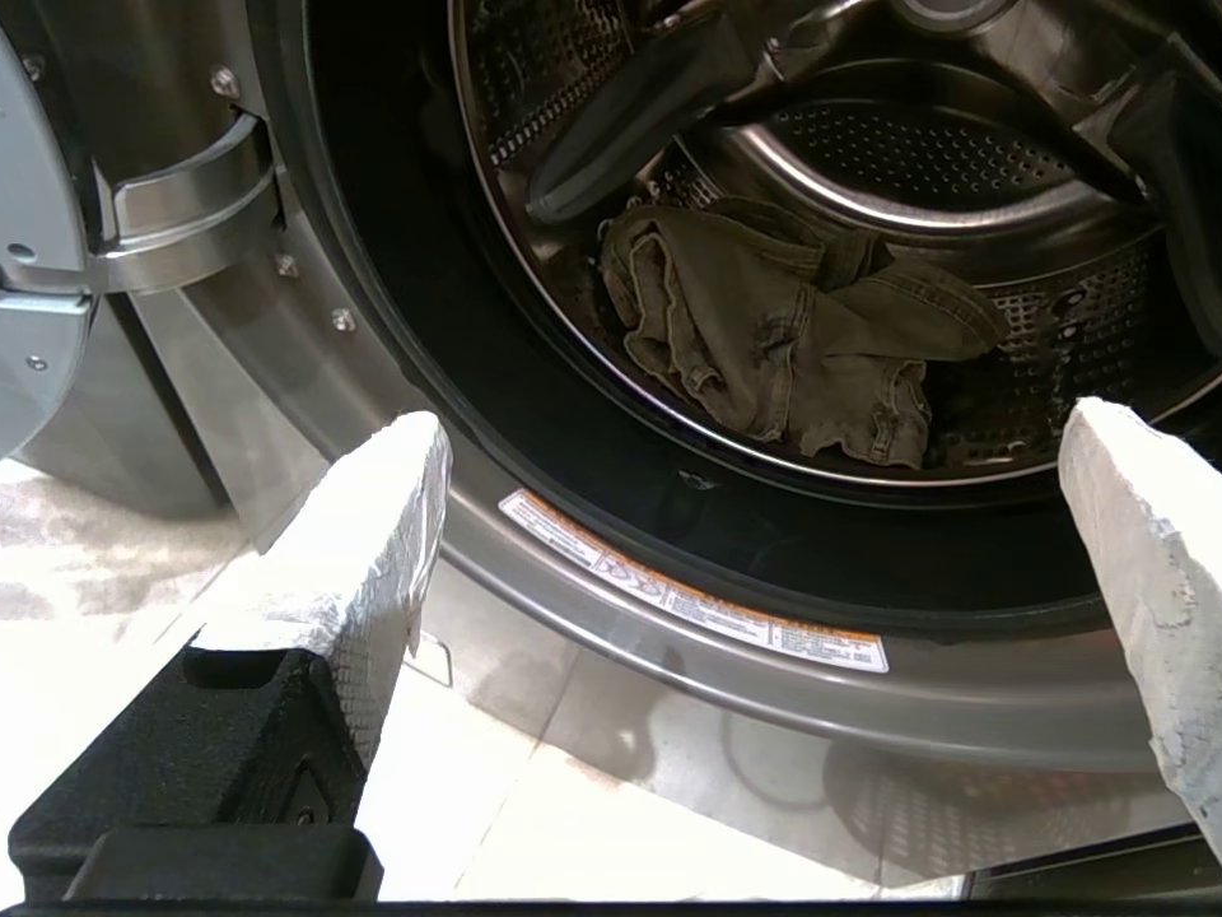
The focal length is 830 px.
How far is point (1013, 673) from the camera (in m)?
0.423
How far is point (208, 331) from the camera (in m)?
0.382
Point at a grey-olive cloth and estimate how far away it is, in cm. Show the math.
Position in the image: (791, 326)
Edge pixels: (601, 271), (925, 370)
Span in pixels = sqrt((925 - 601)**2 + (370 - 271)**2) = 339 px
True span ~ 24.7 cm
Distance from the camera = focal length * true span / span in pixels = 830 * 24.7 / 339 = 60.5 cm
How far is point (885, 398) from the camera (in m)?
0.584
